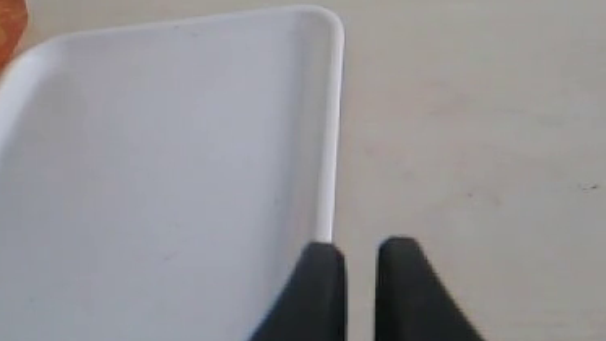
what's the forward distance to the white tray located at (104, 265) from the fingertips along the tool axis 8.0 inches
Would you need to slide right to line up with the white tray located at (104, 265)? no
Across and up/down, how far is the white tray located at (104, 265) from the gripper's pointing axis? 4.3 inches to the left; 4.9 inches down
